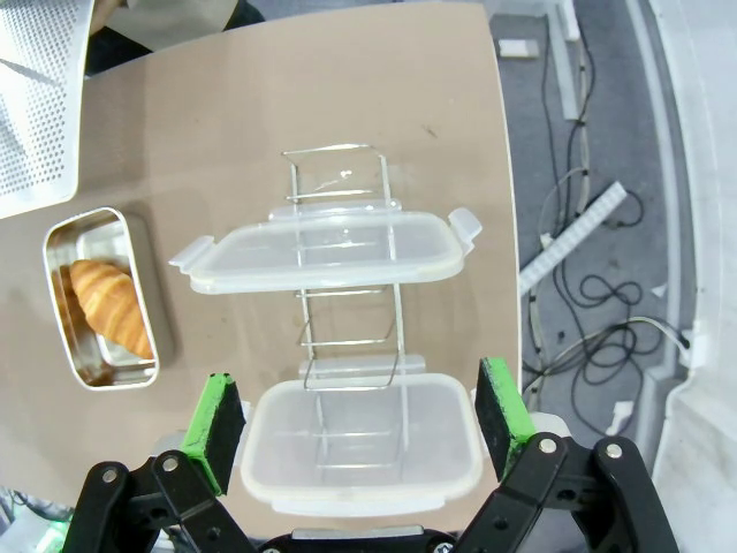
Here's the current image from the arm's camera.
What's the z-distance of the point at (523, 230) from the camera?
126.4 cm
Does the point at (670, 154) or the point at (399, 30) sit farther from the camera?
the point at (670, 154)
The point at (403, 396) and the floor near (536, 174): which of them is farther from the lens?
the floor near (536, 174)
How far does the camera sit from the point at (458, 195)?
38.6 cm
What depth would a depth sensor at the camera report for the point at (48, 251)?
35.9 cm
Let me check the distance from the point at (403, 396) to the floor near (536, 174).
107.2 cm
